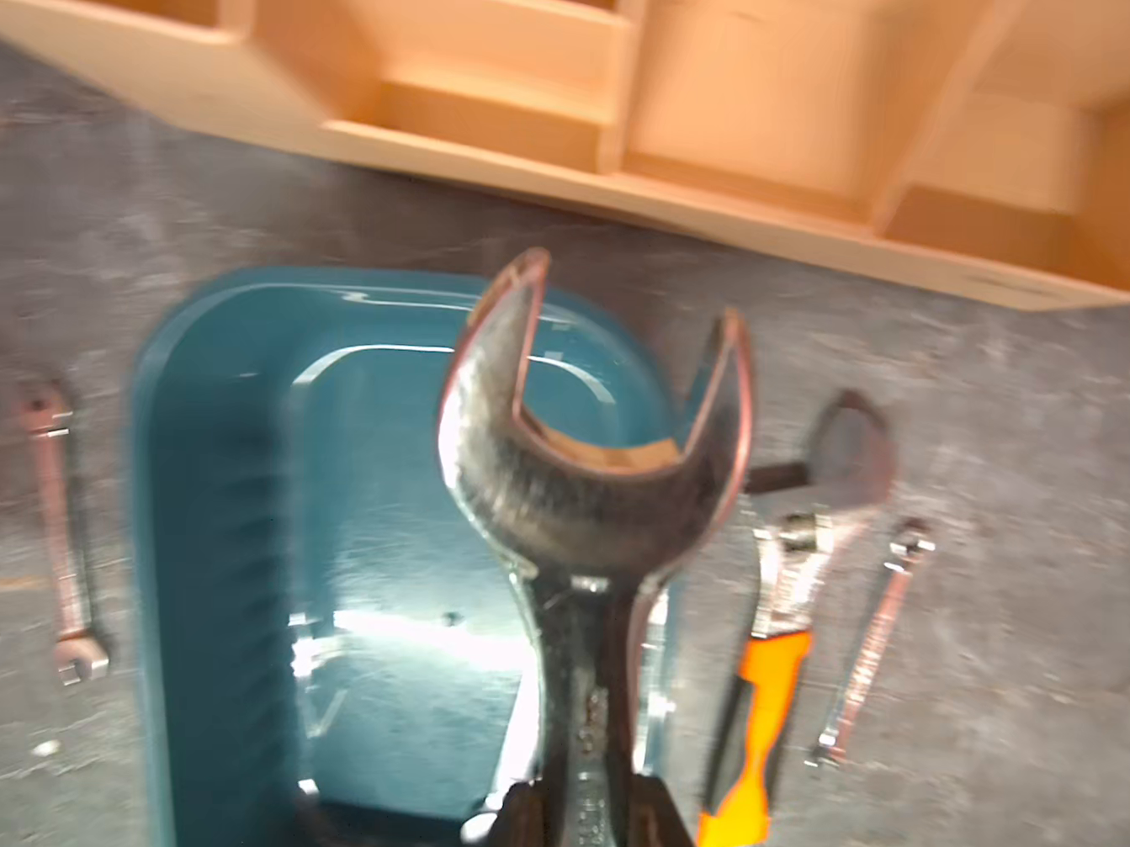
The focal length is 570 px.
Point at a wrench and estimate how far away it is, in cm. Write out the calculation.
Pixel: (82, 657)
Edge pixels: (40, 383), (84, 679)
Apparent size = √((84 - 40)² + (679 - 383)²) = 299 px
Real size ≈ 12.3 cm
Depth = focal length × real size / apparent size = 570 × 12.3 / 299 = 23.4 cm
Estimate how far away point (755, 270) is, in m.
0.216
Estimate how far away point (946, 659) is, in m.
0.242
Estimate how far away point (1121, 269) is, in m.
0.175
